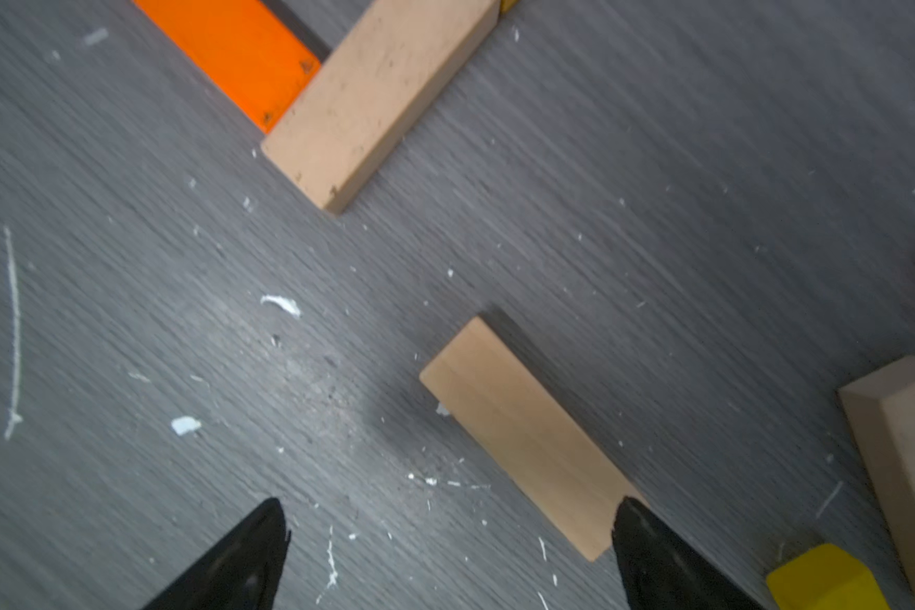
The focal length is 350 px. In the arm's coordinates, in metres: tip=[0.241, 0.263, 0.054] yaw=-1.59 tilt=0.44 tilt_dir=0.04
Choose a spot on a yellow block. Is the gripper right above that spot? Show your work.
Yellow block: at (824, 588)
Spot straight below the gripper: (465, 449)
Offset right in the image ≈ 0.129 m
Offset up in the image ≈ -0.040 m
Image right, in the arm's axes = (cos(yaw), sin(yaw)) = (cos(-1.59), sin(-1.59)) = (-0.019, -1.000)
Image up, in the arm's axes = (-sin(yaw), cos(yaw)) = (1.000, -0.019)
Move = offset right · image right + offset up · image up = 0.129 · (-0.019, -1.000) + (-0.040) · (1.000, -0.019) = (-0.042, -0.128) m
Target = tip + move = (0.241, 0.263) + (-0.042, -0.128) = (0.199, 0.135) m
Length of the move = √((-0.042)² + (-0.128)²) = 0.135 m
Lined up (within 0.02 m)? 0.135 ≥ 0.02, so no
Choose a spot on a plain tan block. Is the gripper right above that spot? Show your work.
Plain tan block: at (410, 42)
Spot straight below the gripper: (465, 449)
Offset right in the image ≈ -0.018 m
Offset up in the image ≈ 0.133 m
Image right, in the arm's axes = (cos(yaw), sin(yaw)) = (cos(-1.59), sin(-1.59)) = (-0.019, -1.000)
Image up, in the arm's axes = (-sin(yaw), cos(yaw)) = (1.000, -0.019)
Move = offset right · image right + offset up · image up = -0.018 · (-0.019, -1.000) + 0.133 · (1.000, -0.019) = (0.133, 0.015) m
Target = tip + move = (0.241, 0.263) + (0.133, 0.015) = (0.374, 0.278) m
Length of the move = √(0.133² + 0.015²) = 0.134 m
Lined up (within 0.02 m)? 0.134 ≥ 0.02, so no
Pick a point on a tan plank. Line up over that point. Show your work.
Tan plank: at (477, 378)
Spot straight below the gripper: (465, 449)
Offset right in the image ≈ 0.004 m
Offset up in the image ≈ 0.029 m
Image right, in the arm's axes = (cos(yaw), sin(yaw)) = (cos(-1.59), sin(-1.59)) = (-0.019, -1.000)
Image up, in the arm's axes = (-sin(yaw), cos(yaw)) = (1.000, -0.019)
Move = offset right · image right + offset up · image up = 0.004 · (-0.019, -1.000) + 0.029 · (1.000, -0.019) = (0.029, -0.005) m
Target = tip + move = (0.241, 0.263) + (0.029, -0.005) = (0.270, 0.258) m
Length of the move = √(0.029² + (-0.005)²) = 0.029 m
Already lined up (within 0.02 m)? 0.029 ≥ 0.02, so no
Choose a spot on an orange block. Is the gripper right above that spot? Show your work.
Orange block: at (233, 37)
Spot straight below the gripper: (465, 449)
Offset right in the image ≈ -0.078 m
Offset up in the image ≈ 0.137 m
Image right, in the arm's axes = (cos(yaw), sin(yaw)) = (cos(-1.59), sin(-1.59)) = (-0.019, -1.000)
Image up, in the arm's axes = (-sin(yaw), cos(yaw)) = (1.000, -0.019)
Move = offset right · image right + offset up · image up = -0.078 · (-0.019, -1.000) + 0.137 · (1.000, -0.019) = (0.138, 0.075) m
Target = tip + move = (0.241, 0.263) + (0.138, 0.075) = (0.379, 0.338) m
Length of the move = √(0.138² + 0.075²) = 0.157 m
Lined up (within 0.02 m)? 0.157 ≥ 0.02, so no
